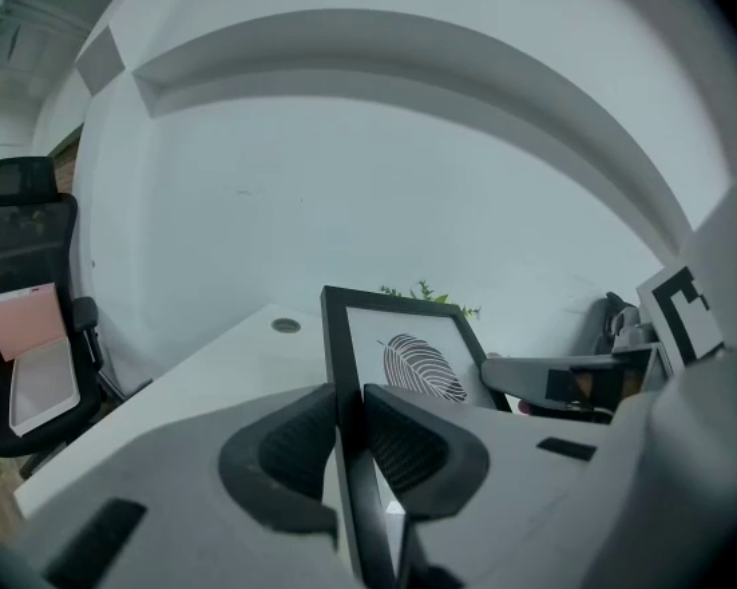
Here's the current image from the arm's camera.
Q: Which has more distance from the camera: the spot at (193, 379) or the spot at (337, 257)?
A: the spot at (337, 257)
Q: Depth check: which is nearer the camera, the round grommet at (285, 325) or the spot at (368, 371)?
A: the spot at (368, 371)
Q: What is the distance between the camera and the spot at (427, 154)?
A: 0.42 m
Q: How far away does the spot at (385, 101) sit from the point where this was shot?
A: 0.38 m
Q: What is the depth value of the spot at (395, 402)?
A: 0.09 m
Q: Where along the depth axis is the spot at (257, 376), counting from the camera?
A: 0.27 m
